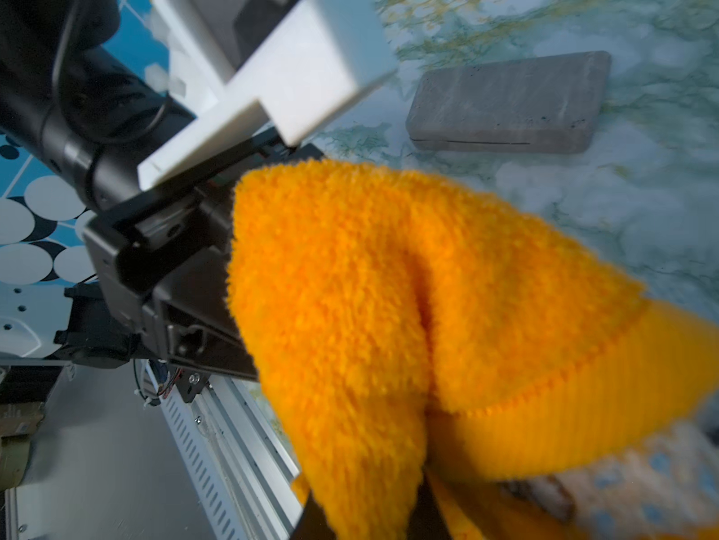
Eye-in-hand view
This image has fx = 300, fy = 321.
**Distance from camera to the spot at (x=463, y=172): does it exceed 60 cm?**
No.

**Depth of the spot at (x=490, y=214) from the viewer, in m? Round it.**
0.06 m.

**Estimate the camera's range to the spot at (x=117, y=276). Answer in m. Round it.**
0.09 m.

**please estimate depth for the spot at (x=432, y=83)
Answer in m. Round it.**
0.31 m.

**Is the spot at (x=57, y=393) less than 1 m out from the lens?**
Yes.

